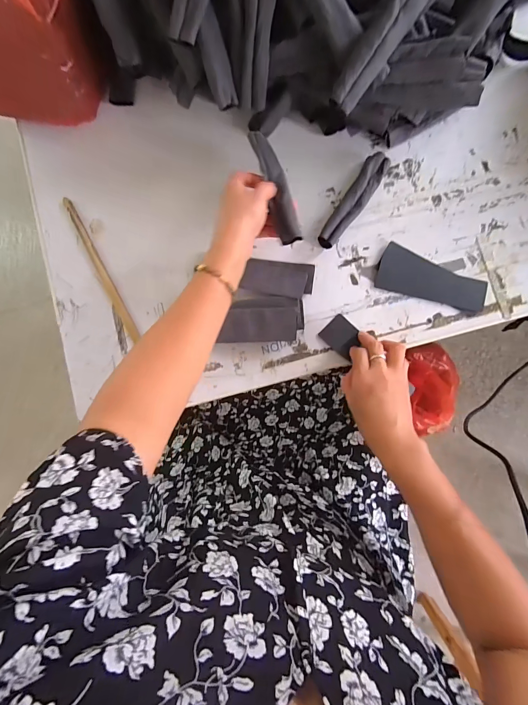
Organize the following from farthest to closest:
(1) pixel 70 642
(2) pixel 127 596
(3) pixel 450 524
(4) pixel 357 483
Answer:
(4) pixel 357 483, (3) pixel 450 524, (2) pixel 127 596, (1) pixel 70 642

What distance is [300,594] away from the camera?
9.63 inches

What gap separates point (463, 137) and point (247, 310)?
1.342 feet

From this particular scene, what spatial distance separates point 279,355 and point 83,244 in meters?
0.345

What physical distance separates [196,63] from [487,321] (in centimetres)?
50.2

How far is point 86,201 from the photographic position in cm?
50.6

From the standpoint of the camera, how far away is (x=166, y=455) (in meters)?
0.597

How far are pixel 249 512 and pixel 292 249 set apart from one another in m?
0.362

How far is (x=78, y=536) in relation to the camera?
0.213 metres

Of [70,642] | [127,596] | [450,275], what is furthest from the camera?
[450,275]

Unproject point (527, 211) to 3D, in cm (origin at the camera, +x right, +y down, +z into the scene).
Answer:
(37.1, -19.9, 45.9)

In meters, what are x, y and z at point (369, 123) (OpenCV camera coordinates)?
(0.141, -0.307, 0.438)

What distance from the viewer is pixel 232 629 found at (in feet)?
0.685

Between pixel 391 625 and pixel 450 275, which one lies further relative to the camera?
pixel 450 275

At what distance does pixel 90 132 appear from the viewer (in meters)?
0.511

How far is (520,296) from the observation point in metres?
0.452

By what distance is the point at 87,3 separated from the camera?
1.341 feet

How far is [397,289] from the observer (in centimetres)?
46.7

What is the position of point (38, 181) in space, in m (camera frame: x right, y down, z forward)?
(-0.351, -0.265, 0.507)

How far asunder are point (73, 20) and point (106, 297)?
344 millimetres

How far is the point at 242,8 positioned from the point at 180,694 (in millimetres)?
596

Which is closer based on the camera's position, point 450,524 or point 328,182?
point 450,524
